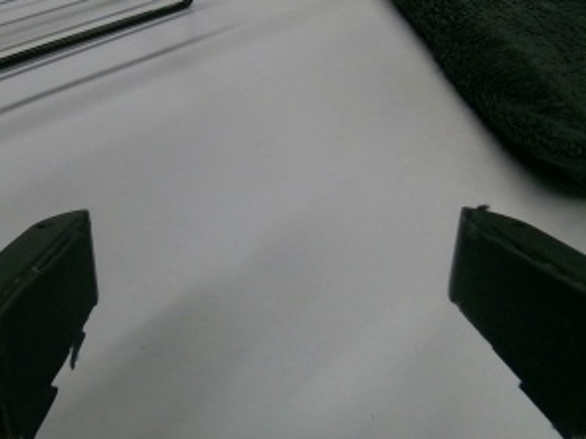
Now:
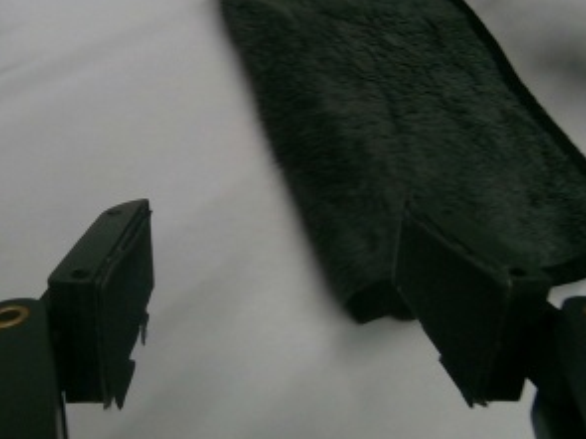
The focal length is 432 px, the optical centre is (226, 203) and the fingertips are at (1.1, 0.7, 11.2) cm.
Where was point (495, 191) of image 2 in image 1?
out of view
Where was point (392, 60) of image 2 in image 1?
[552, 21]
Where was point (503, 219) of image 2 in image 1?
out of view
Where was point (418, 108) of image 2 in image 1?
[583, 56]
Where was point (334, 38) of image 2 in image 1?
[498, 3]
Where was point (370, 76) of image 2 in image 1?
[537, 31]
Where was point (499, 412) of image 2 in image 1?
out of view
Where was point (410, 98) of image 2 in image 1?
[575, 49]
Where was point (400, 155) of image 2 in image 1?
[580, 89]
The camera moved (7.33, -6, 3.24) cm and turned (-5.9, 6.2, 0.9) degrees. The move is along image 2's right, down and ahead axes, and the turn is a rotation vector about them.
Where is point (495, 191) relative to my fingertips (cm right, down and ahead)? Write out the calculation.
Match in image 1: out of view, so can't triangulate
Depth by eye ≈ 19.0 cm
Right of the camera = (x - centre x) × depth / focal length = (495 - 226) × 19.0 / 432 = 11.8 cm
Down from the camera = (y - centre y) × depth / focal length = (191 - 203) × 19.0 / 432 = -0.5 cm
From the fingertips = (right, down, depth) - fingertips = (11.8, -0.5, 19.0) - (1.1, 0.7, 11.2) = (10.7, -1.2, 7.8) cm
Between the fingers? no
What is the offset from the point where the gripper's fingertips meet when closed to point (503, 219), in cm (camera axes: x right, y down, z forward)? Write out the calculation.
Match in image 1: out of view, so can't triangulate
Depth by eye ≈ 18.3 cm
Right of the camera ≈ 11.9 cm
Down from the camera ≈ 0.7 cm
From the fingertips = (right, down, depth) - fingertips = (11.9, 0.7, 18.3) - (1.1, 0.7, 11.2) = (10.8, 0.0, 7.1) cm
Between the fingers? no
